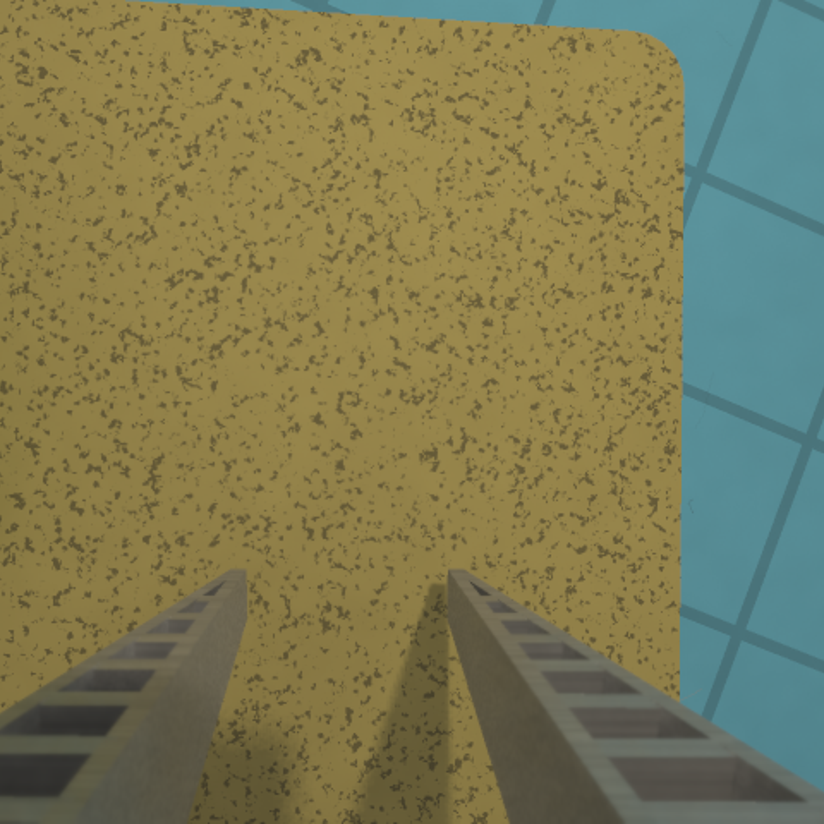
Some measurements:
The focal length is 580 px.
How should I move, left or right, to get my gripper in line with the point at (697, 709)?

Right.

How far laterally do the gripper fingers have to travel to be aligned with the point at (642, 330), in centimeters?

Right by 7.3 cm.

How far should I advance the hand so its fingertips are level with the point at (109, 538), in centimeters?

Roughly 0.5 cm.

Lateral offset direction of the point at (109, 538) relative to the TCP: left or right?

Left.

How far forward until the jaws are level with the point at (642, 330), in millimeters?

Roughly 21 mm.

